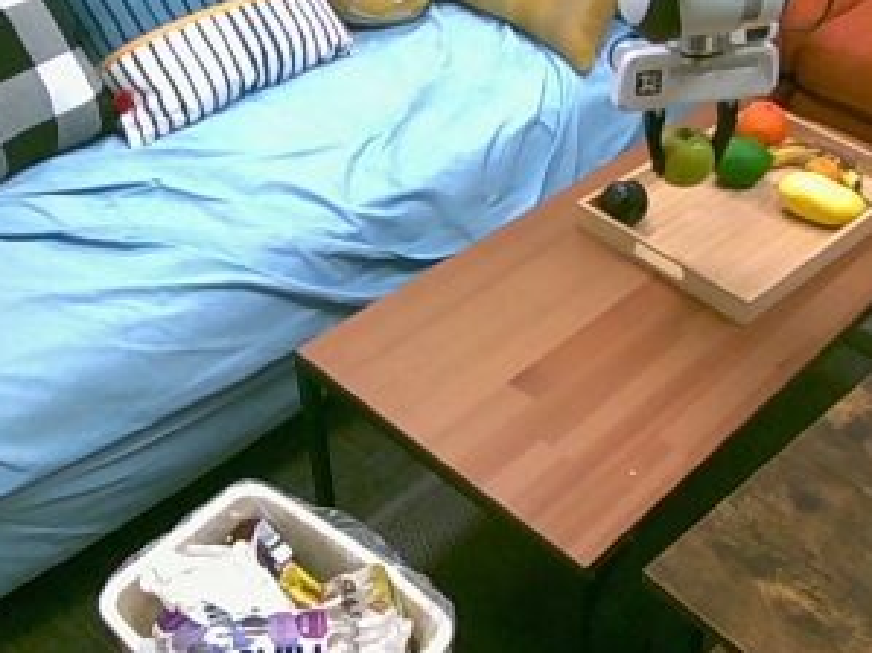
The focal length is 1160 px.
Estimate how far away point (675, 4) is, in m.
1.140
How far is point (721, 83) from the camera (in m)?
1.357
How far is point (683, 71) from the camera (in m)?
1.339
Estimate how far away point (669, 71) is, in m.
1.335
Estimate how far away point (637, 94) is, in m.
1.337
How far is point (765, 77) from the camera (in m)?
1.367
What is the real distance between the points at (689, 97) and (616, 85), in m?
0.089
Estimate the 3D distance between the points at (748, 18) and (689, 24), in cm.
6.7
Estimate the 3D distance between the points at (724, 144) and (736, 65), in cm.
10.6
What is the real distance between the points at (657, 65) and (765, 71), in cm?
13.6
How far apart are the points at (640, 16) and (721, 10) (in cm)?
8.2
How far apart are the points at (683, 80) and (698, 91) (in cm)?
2.6
